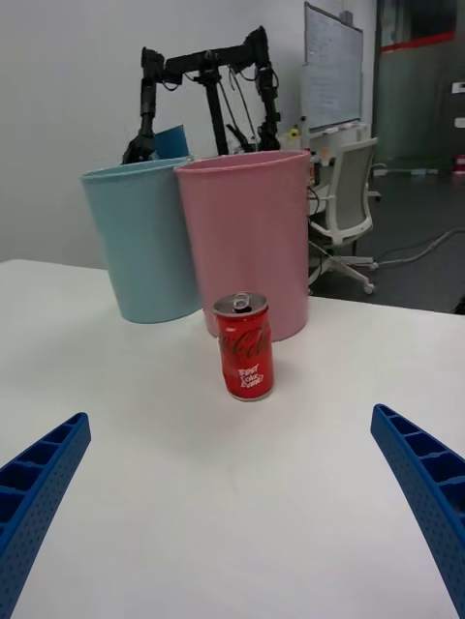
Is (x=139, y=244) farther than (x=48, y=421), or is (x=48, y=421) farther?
(x=139, y=244)

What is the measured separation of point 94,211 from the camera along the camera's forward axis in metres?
0.526

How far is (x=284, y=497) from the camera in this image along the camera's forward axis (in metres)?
0.291

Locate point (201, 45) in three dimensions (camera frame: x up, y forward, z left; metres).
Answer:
(1.669, 2.348, 0.171)

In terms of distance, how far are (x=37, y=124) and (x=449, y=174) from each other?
6143 millimetres

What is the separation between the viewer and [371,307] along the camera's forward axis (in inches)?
21.72

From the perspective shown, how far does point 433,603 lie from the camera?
21.8cm

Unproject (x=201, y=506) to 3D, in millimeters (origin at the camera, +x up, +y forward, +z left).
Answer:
(-150, 293, 21)

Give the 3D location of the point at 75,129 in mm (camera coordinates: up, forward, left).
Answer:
(833, 1706, 694)

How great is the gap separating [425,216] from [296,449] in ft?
14.158

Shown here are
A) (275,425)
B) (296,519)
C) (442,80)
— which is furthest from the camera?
(442,80)

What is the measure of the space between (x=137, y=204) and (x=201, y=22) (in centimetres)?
246.0

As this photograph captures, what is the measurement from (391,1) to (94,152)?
617.2 centimetres

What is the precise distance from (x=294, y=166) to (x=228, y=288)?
6.19 inches

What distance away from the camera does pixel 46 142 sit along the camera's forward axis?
160.7 centimetres

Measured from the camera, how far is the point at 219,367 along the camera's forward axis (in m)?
0.459

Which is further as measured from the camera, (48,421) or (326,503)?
(48,421)

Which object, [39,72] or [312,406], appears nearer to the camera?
[312,406]

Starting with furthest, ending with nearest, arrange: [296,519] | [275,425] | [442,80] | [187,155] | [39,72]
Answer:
[442,80] → [187,155] → [39,72] → [275,425] → [296,519]

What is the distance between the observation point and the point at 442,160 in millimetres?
5808

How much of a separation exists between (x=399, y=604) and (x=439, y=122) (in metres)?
6.942

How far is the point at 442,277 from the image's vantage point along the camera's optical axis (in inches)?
102.27

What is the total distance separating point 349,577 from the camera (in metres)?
0.235
